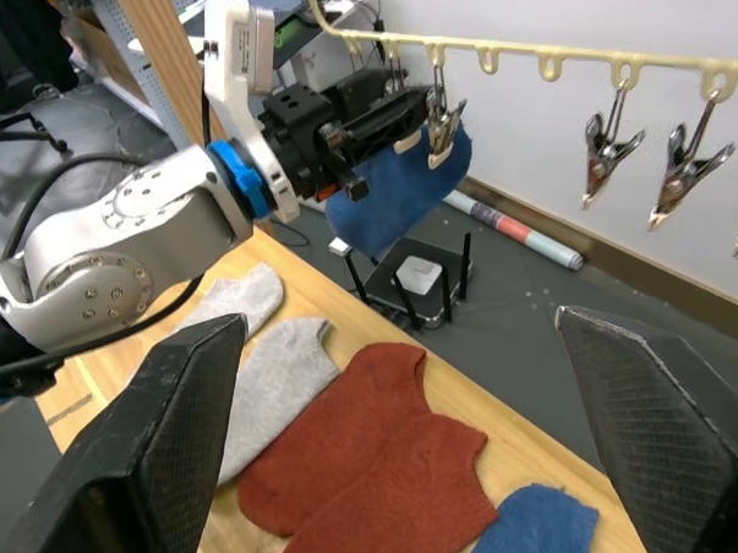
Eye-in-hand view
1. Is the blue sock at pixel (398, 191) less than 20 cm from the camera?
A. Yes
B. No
B
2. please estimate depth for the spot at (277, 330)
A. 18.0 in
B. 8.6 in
A
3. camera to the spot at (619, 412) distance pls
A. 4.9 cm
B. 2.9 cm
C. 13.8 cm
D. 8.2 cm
D
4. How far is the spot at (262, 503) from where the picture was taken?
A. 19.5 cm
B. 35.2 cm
B
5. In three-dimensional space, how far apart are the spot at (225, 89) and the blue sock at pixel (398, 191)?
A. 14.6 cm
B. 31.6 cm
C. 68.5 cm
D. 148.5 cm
A
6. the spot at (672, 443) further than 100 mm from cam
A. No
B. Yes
A
